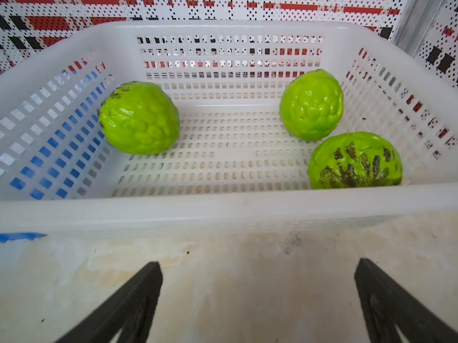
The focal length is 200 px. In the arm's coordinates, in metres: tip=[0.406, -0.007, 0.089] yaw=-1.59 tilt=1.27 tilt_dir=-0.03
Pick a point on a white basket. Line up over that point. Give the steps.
White basket: at (244, 214)
Going straight down, the gripper lands at: (252, 314)
Error right in the image ~ -0.006 m
Error up in the image ~ 0.017 m
Image right, in the arm's axes = (cos(yaw), sin(yaw)) = (cos(-1.59), sin(-1.59)) = (-0.019, -1.000)
Image up, in the arm's axes = (-sin(yaw), cos(yaw)) = (1.000, -0.019)
Move = error right * image right + error up * image up = -0.006 * (-0.019, -1.000) + 0.017 * (1.000, -0.019) = (0.017, 0.006) m
Goal = tip + move = (0.406, -0.007) + (0.017, 0.006) = (0.423, -0.001) m
Distance to move = sqrt(0.017**2 + 0.006**2) = 0.018 m
Lined up already (within 0.02 m)? 0.018 < 0.02, so yes
